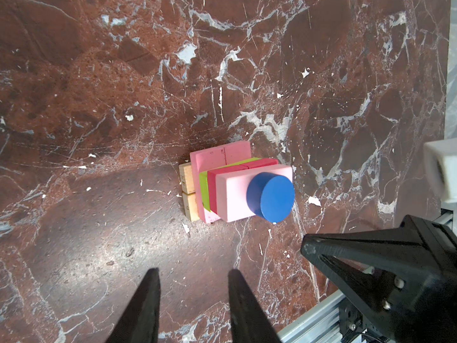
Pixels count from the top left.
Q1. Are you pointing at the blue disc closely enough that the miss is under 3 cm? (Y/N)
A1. N

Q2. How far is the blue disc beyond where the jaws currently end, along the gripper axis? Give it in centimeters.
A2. 5.5 cm

